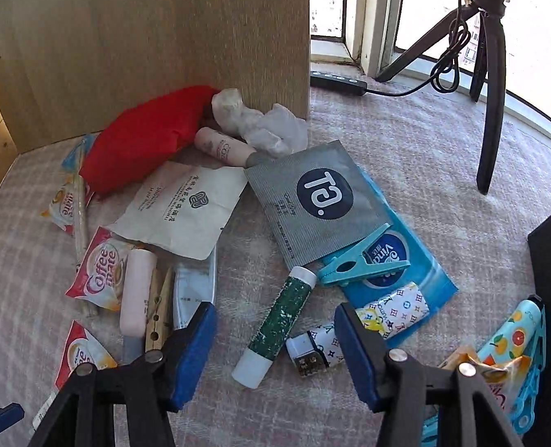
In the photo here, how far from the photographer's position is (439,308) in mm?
127

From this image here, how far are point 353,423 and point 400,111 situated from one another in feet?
0.89

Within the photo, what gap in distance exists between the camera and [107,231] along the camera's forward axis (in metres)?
0.17

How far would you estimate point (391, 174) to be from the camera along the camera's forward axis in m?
0.18

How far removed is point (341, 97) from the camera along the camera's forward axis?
0.23 m

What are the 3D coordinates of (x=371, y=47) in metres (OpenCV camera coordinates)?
(0.109, -0.205, 0.223)

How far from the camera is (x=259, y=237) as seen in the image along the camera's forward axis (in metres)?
0.16

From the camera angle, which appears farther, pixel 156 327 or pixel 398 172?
pixel 398 172

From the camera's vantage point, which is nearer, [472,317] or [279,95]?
[472,317]

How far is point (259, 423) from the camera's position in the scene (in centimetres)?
10.6

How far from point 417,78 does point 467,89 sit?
0.08 meters

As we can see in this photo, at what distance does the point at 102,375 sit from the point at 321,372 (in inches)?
4.24

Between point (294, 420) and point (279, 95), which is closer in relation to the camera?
point (294, 420)

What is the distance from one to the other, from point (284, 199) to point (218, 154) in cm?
6.7

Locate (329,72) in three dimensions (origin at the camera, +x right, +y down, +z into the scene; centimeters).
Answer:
(6.4, -18.4, 26.1)

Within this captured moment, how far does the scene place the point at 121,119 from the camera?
19.6 cm

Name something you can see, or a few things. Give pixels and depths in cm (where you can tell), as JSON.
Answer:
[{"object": "red pouch", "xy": [147, 136], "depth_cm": 15.6}, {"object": "wooden board", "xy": [151, 41], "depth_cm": 16.6}, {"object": "green speckled stick", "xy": [277, 328], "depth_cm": 11.9}, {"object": "patterned lighter-like stick", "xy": [398, 311], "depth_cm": 12.0}, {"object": "tripod", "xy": [495, 92]}]

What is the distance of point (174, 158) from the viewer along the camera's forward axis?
20.2 centimetres
